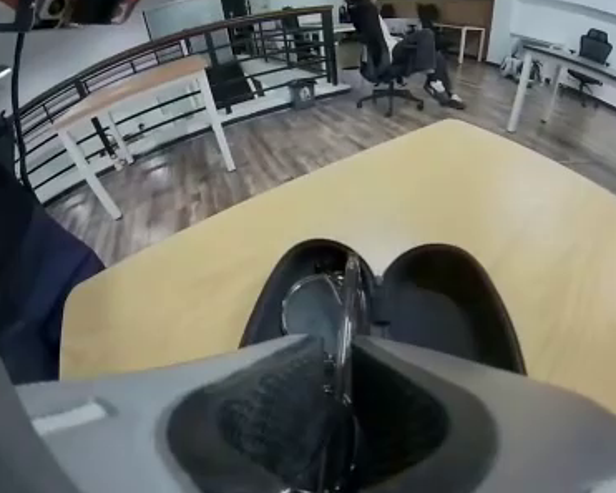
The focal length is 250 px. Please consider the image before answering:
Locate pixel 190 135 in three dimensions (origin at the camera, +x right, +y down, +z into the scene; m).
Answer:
(-1.231, -1.099, 2.301)

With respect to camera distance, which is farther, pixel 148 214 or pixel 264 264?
pixel 148 214

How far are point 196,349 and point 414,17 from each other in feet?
23.731

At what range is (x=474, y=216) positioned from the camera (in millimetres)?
218

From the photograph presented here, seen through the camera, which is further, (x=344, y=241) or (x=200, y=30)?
(x=200, y=30)

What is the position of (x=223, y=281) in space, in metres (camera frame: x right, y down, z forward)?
(-0.075, 0.032, 0.220)

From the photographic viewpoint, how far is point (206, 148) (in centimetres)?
212.4

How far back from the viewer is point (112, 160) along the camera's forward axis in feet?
6.888

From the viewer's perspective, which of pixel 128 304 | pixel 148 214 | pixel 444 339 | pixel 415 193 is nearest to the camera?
pixel 444 339

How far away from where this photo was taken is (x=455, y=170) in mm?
271

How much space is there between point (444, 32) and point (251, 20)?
460.0 cm

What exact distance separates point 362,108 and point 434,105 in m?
0.821

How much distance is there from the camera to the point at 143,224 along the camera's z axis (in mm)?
1528

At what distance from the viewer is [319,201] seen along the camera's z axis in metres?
0.270

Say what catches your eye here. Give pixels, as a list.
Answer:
- glasses [306,301]
- case [445,299]

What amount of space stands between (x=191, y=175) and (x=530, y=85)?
4.953 m

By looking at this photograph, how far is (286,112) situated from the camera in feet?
8.229

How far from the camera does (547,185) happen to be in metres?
0.222
